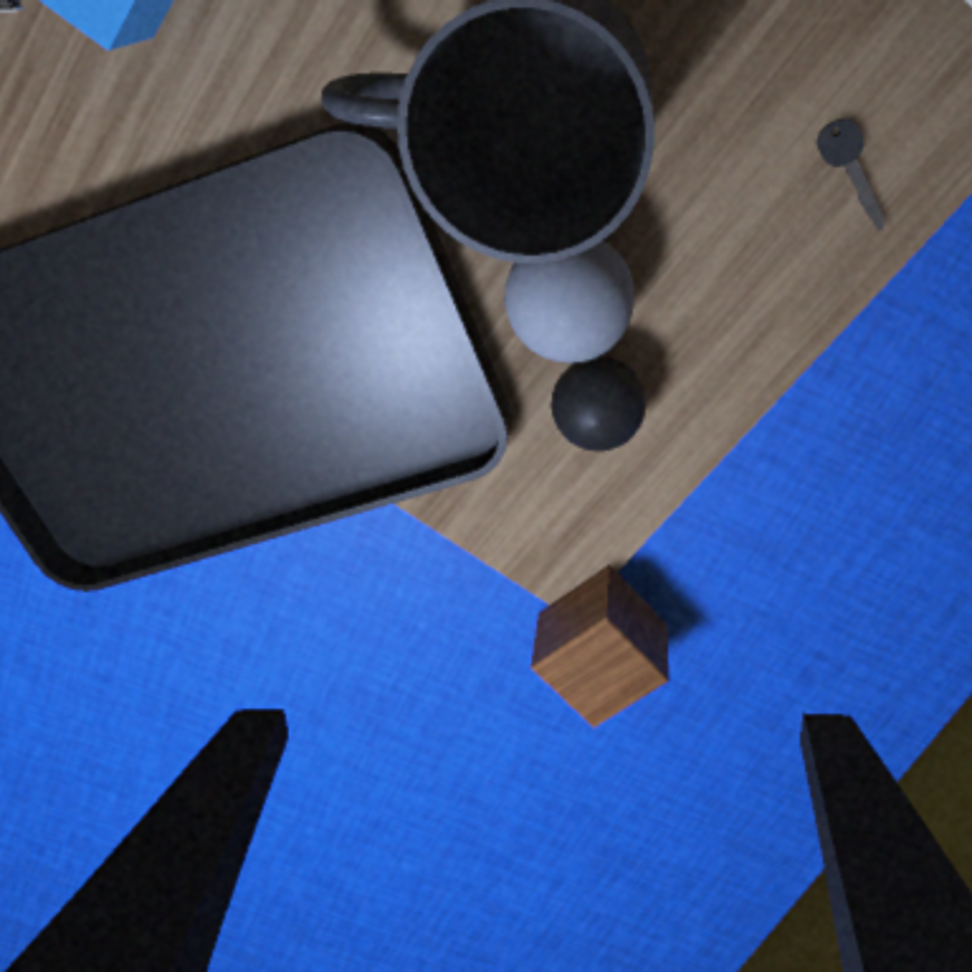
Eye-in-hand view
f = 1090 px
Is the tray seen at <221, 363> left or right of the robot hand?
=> left
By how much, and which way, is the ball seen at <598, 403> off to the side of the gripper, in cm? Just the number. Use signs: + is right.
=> 0.2
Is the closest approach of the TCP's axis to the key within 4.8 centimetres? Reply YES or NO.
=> NO
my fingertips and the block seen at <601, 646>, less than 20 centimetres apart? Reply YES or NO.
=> NO
